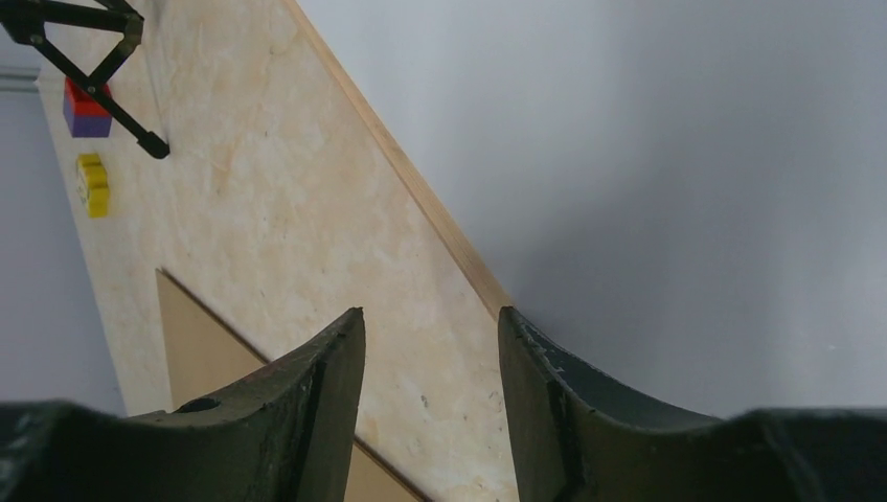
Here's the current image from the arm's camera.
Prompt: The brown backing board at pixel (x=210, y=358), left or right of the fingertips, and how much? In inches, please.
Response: From here, 8.0 in to the left.

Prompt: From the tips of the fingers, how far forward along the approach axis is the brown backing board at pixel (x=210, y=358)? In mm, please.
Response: Close to 107 mm.

